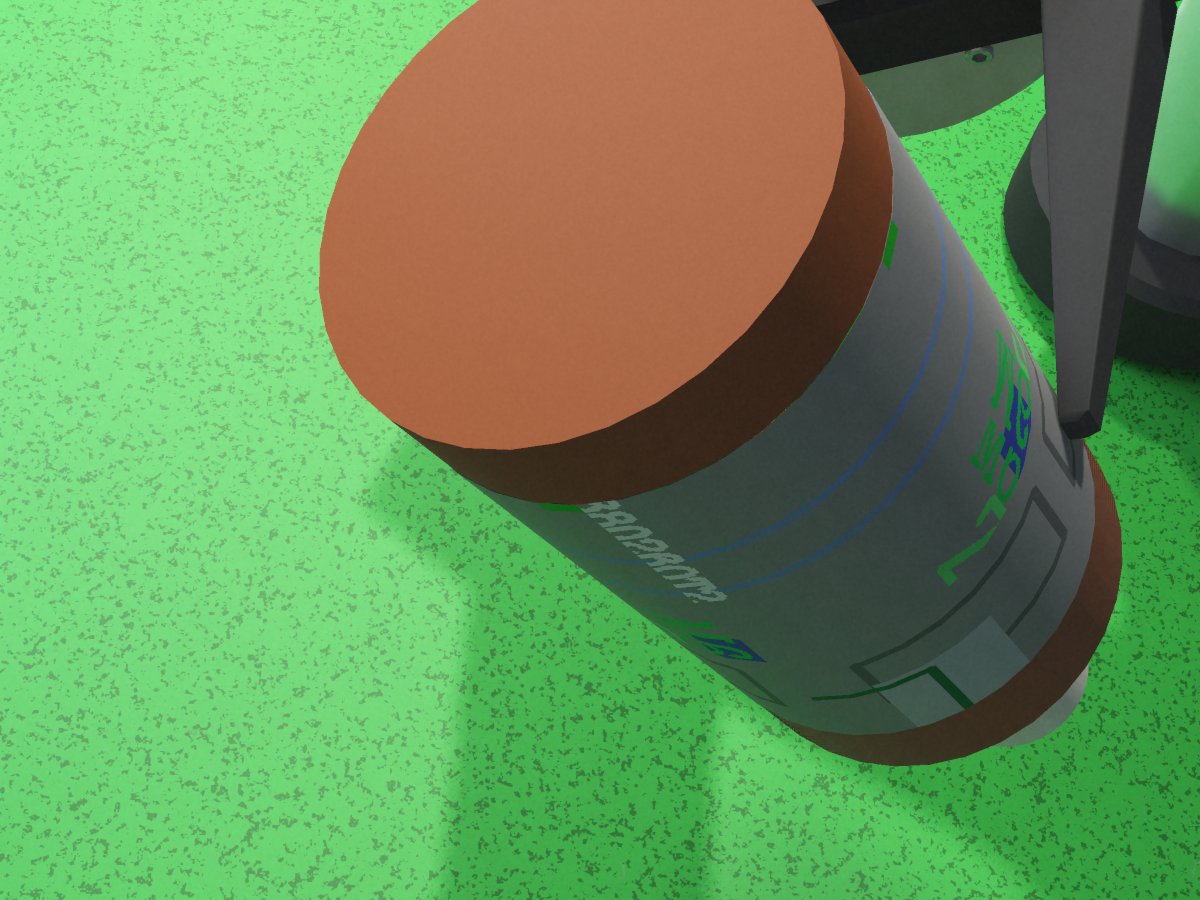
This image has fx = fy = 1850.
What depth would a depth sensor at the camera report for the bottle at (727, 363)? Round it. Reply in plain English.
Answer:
8 inches from the camera.
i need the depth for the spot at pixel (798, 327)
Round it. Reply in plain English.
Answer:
About 8 inches from the camera.
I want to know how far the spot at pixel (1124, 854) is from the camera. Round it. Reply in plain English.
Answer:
20 inches from the camera.
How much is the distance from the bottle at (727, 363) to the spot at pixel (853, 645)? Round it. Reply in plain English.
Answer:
3 inches or so.
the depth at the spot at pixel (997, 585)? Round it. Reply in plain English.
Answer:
I'd say 10 inches.
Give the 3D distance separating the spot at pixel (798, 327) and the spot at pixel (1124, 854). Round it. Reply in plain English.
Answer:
It's about 14 inches.
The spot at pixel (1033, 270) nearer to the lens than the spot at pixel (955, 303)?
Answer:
No.
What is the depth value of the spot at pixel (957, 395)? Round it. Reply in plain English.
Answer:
The depth is 9 inches.
